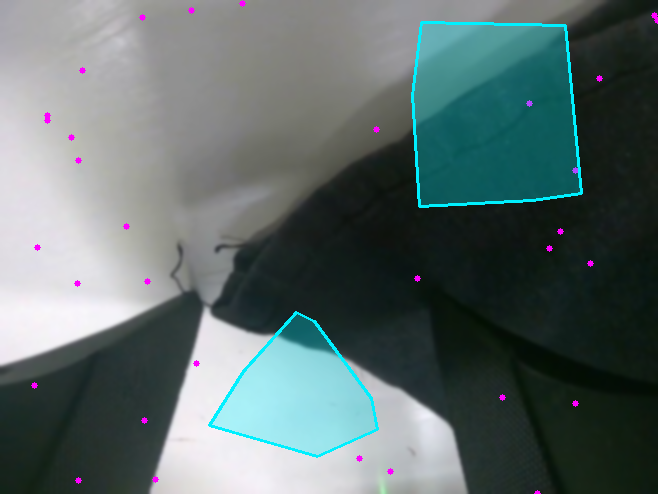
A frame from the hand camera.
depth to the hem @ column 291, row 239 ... 12.1 centimetres
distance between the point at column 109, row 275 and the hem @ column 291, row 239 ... 7.3 centimetres
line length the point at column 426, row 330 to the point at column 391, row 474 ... 21.2 centimetres
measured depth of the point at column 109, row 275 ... 14.4 centimetres
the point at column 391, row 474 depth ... 30.2 centimetres
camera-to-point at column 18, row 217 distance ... 12.5 centimetres
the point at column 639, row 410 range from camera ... 4.8 centimetres
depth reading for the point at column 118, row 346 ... 9.2 centimetres
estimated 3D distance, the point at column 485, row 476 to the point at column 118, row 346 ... 9.2 centimetres
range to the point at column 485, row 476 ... 9.5 centimetres
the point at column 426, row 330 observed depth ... 14.6 centimetres
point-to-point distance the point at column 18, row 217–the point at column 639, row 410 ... 15.8 centimetres
